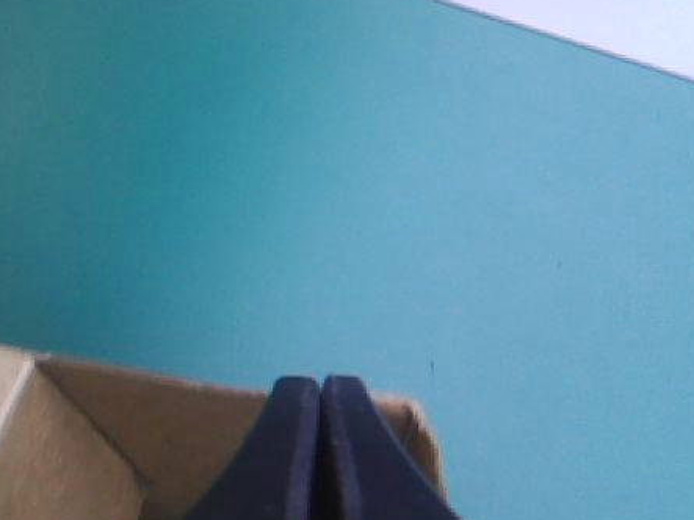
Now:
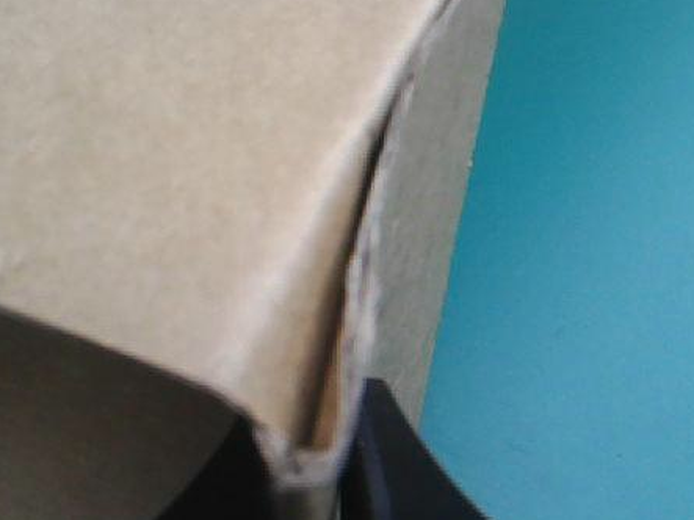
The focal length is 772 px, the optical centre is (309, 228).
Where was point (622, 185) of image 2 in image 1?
[216, 202]
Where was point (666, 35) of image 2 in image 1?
[229, 62]
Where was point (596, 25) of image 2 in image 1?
[176, 65]
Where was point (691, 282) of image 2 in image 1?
[271, 266]
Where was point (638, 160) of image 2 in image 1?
[223, 178]
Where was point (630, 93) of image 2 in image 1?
[210, 121]
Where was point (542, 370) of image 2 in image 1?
[183, 364]
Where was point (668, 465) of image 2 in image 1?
hidden
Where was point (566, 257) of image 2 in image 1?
[185, 272]
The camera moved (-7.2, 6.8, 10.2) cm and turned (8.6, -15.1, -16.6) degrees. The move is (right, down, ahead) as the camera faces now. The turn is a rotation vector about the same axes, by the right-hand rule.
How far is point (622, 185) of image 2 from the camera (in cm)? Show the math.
Match in image 1: (216, 202)
Lens distortion: small
Corrected for the turn = (216, 202) rotated by (-8.6, 15.1, 16.6) degrees = (413, 321)
Disparity in x = 413 - 622 = -209 px
Pixels from centre = 413 - 309 = 104 px
Depth = (focal length * move right - pixels from centre * move ahead) / disparity = (772 * (-7.2) - 104 * 10.2) / (-209) = (-5558.4 - 1060.8) / (-209) = -6619.2 / (-209) = 31.7 cm
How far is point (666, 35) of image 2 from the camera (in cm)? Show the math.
Match in image 1: (229, 62)
Lens distortion: small
Corrected for the turn = (229, 62) rotated by (-8.6, 15.1, 16.6) degrees = (465, 192)
Disparity in x = 465 - 666 = -201 px
Pixels from centre = 465 - 309 = 156 px
Depth = (focal length * move right - pixels from centre * move ahead) / disparity = (772 * (-7.2) - 156 * 10.2) / (-201) = (-5558.4 - 1591.2) / (-201) = -7149.6 / (-201) = 35.6 cm
